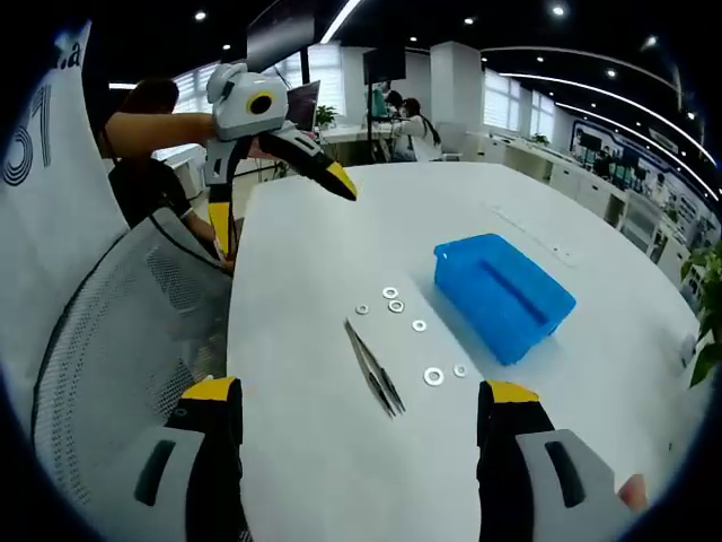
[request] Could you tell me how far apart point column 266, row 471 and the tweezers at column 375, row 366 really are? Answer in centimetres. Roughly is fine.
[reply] 15
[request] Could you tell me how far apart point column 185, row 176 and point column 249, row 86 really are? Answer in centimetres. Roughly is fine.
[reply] 413
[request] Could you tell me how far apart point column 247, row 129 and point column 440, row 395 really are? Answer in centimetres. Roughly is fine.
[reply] 31
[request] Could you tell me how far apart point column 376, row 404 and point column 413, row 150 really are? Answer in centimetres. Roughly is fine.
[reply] 229
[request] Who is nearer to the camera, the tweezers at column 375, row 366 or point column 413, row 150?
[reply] tweezers at column 375, row 366
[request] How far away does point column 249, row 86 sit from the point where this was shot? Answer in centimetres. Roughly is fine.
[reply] 15
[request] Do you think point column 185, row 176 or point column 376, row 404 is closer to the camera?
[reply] point column 376, row 404
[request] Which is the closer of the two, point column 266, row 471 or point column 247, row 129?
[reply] point column 266, row 471
